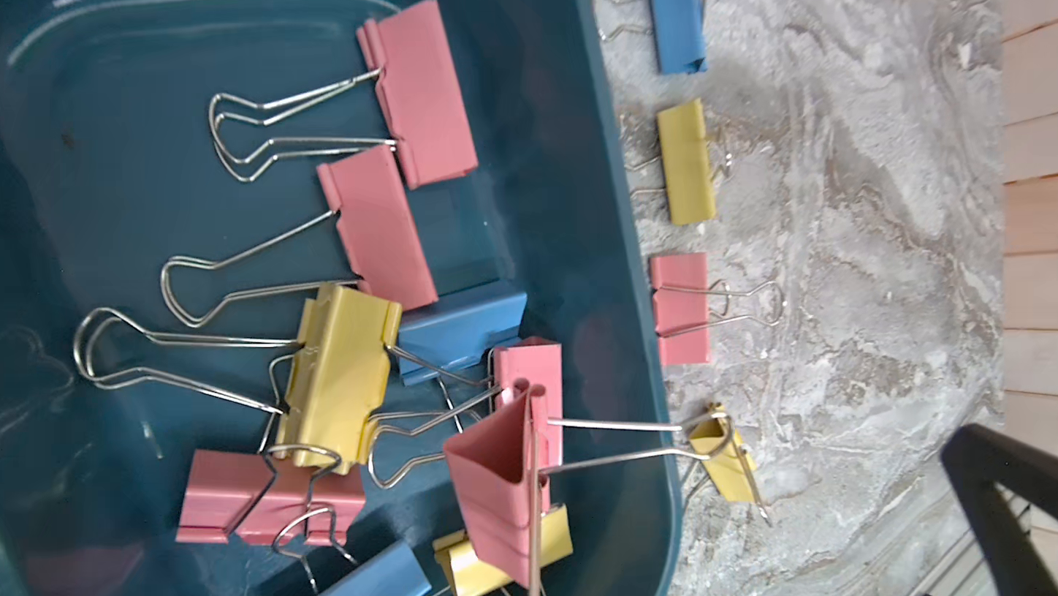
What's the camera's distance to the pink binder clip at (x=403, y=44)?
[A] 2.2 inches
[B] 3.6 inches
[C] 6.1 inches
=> [C] 6.1 inches
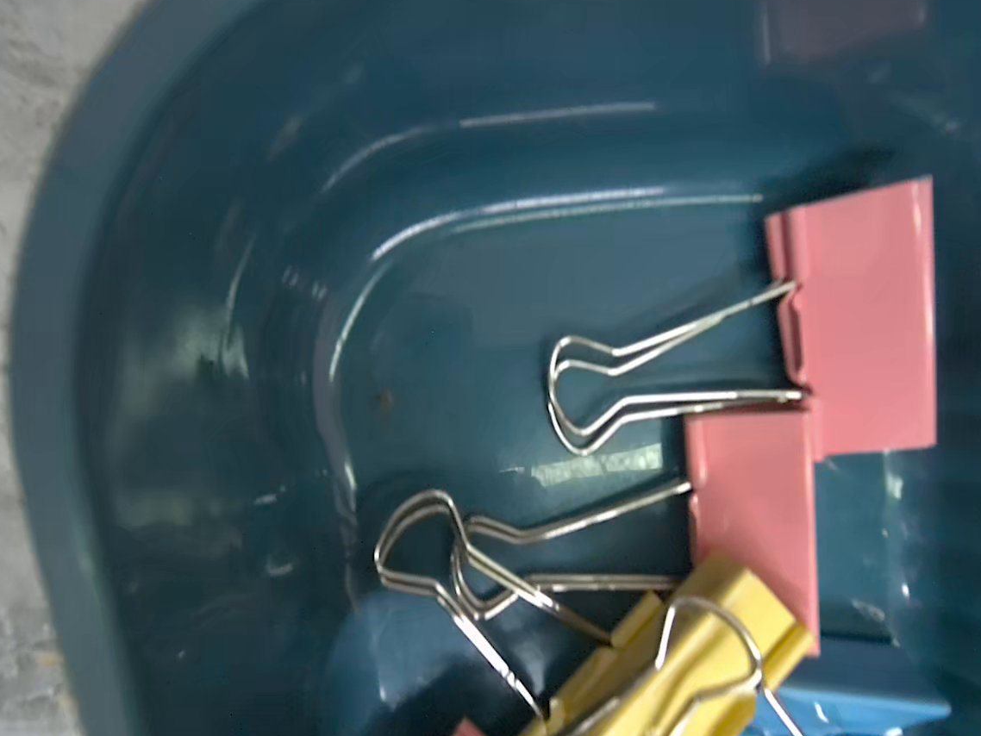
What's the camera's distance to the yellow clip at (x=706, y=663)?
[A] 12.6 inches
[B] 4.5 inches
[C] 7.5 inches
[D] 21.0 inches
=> [B] 4.5 inches
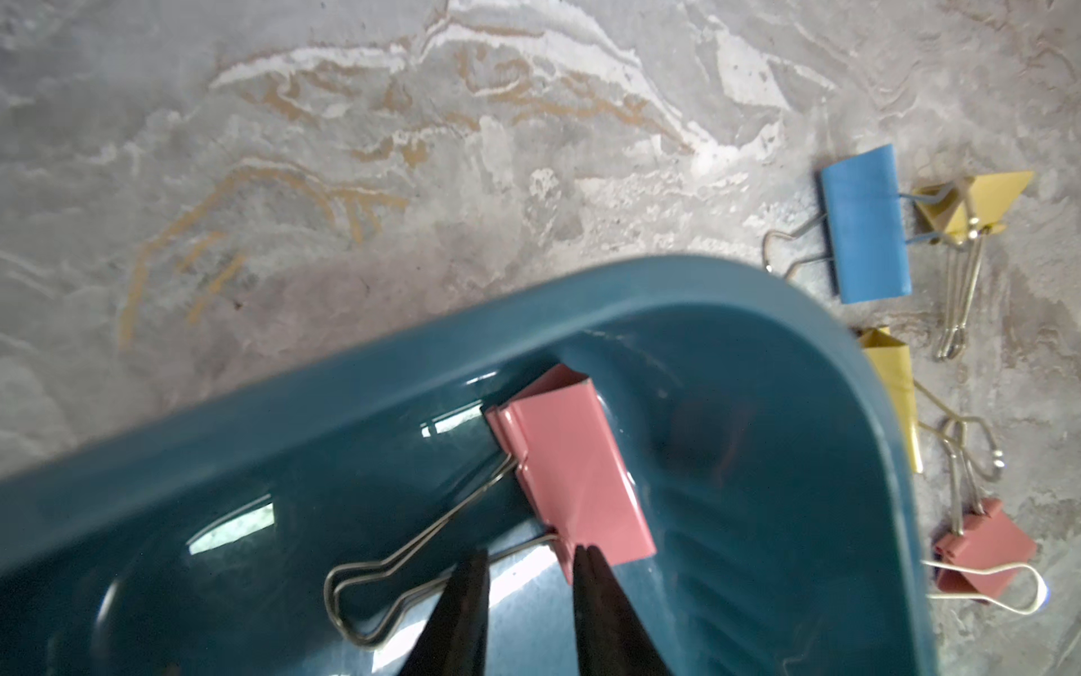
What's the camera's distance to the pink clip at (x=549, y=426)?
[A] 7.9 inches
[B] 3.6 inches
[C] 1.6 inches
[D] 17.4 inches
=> [B] 3.6 inches
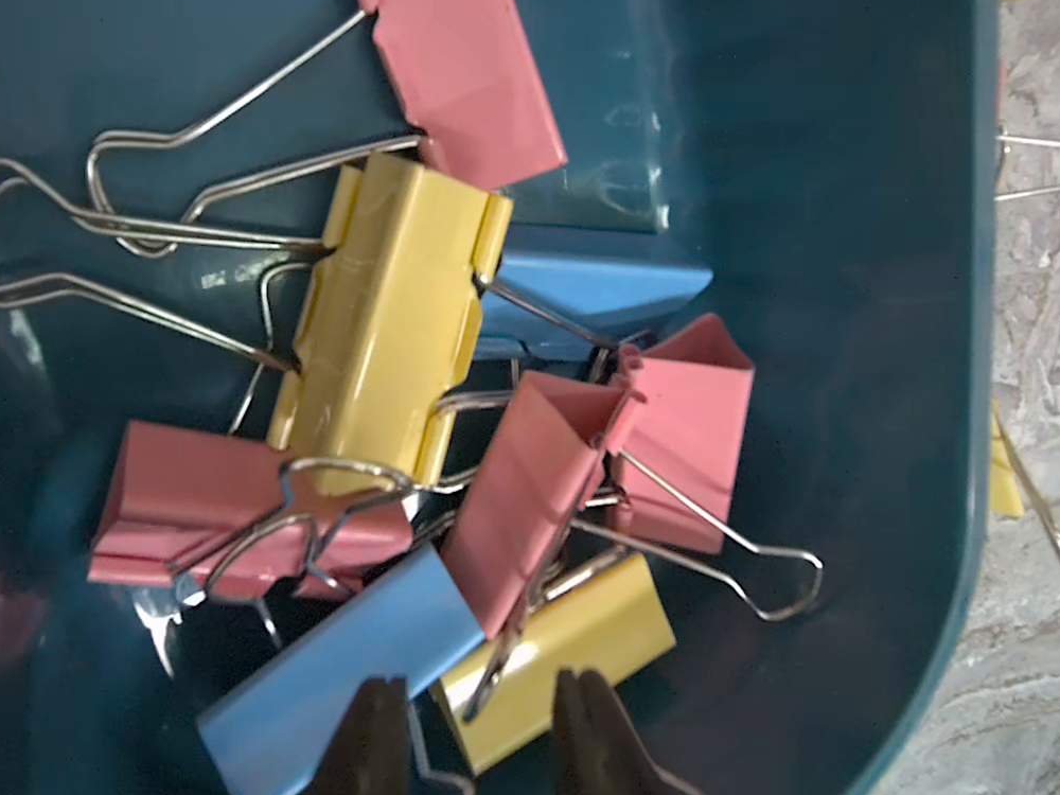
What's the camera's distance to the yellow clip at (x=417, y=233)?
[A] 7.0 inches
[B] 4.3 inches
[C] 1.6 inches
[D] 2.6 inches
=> [B] 4.3 inches
